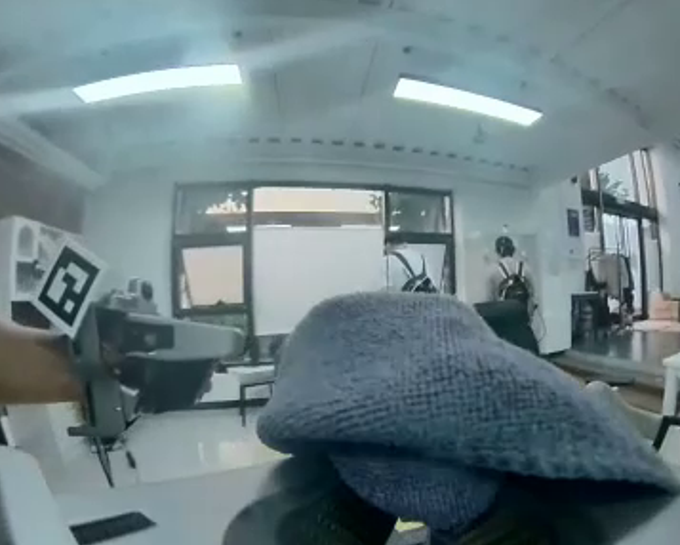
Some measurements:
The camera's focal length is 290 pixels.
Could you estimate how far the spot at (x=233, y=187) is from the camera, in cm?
377.3
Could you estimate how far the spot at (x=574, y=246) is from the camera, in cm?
373.8
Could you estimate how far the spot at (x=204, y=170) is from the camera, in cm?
363.8
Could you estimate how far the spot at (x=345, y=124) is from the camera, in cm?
312.4
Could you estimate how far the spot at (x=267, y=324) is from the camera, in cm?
378.3
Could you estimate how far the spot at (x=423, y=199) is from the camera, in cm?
392.2
